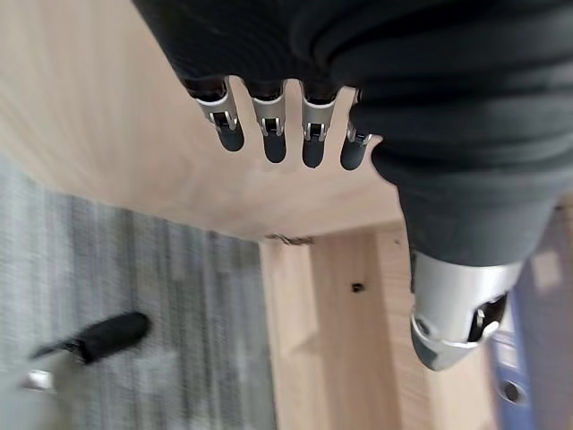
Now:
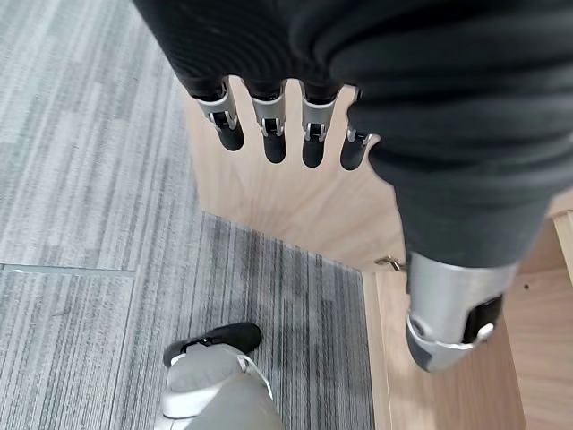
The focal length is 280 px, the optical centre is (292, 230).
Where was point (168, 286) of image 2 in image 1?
[13, 286]
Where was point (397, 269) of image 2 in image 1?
[288, 243]
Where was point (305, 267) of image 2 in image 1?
[197, 242]
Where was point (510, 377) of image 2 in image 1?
[383, 315]
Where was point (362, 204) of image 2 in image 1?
[235, 197]
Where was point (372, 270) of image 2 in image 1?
[267, 240]
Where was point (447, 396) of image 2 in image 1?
[332, 342]
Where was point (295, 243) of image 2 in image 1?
[178, 219]
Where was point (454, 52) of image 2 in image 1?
on the gripper
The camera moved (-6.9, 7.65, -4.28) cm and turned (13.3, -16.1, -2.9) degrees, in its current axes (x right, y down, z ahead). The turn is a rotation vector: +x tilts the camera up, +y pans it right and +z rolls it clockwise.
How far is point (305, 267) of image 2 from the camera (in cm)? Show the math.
In image 1: (197, 242)
Lens distortion: small
With the camera's turn undone = (197, 242) rotated by (-13.3, 16.1, 2.9) degrees = (275, 304)
Shift in y = 304 - 267 = 37 px
Pixels from centre = 304 - 230 = 74 px
Depth = (focal length * move down - pixels from centre * move ahead) / shift = (280 * 7.65 - 74 * (-4.28)) / 37 = (2142 - (-316.72)) / 37 = 2458.72 / 37 = 66.5 cm
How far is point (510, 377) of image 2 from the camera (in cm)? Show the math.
In image 1: (383, 315)
Lens distortion: small
With the camera's turn undone = (383, 315) rotated by (-13.3, 16.1, 2.9) degrees = (493, 423)
Shift in y = 423 - 377 = 46 px
Pixels from centre = 423 - 230 = 193 px
Depth = (focal length * move down - pixels from centre * move ahead) / shift = (280 * 7.65 - 193 * (-4.28)) / 46 = (2142 - (-826.04)) / 46 = 2968.04 / 46 = 64.5 cm
